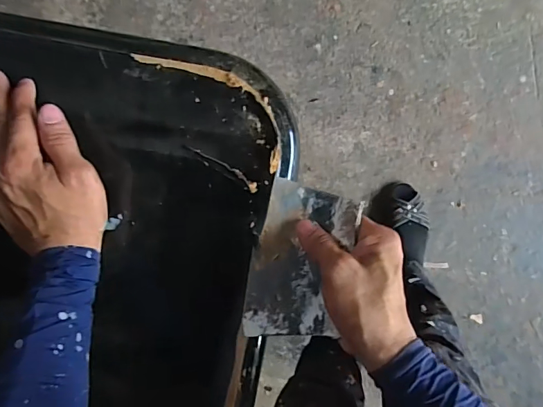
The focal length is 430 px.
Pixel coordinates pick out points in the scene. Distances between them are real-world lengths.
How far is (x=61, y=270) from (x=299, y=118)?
0.855 m

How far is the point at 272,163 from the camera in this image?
37.8cm

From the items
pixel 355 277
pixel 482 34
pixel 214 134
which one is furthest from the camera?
pixel 482 34

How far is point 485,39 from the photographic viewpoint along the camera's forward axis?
108.2 centimetres

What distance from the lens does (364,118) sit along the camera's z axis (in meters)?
1.106

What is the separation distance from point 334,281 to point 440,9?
99.6 cm

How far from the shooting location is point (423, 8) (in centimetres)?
107.2

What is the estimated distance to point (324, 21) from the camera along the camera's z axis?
3.534ft

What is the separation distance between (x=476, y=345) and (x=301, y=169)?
668 mm

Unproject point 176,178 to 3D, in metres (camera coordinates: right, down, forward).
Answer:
(-0.087, -0.022, 0.388)

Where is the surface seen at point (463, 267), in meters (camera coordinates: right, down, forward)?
(0.511, 0.170, 1.135)

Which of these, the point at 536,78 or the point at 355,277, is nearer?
the point at 355,277

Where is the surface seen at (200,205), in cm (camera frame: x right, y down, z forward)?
(-6.5, 0.2, 39.0)

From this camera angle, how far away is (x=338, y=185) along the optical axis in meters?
1.121

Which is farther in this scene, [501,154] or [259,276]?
[501,154]

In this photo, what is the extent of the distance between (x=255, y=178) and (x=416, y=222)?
0.795m

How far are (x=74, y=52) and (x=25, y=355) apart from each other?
250 mm

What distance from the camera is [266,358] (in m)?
1.159

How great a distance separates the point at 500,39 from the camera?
3.555 feet

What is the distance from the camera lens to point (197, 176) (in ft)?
1.264

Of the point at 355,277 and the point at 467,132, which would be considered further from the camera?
the point at 467,132

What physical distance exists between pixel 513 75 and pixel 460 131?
7.54 inches

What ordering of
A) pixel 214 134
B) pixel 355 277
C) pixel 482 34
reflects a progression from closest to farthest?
pixel 355 277 → pixel 214 134 → pixel 482 34
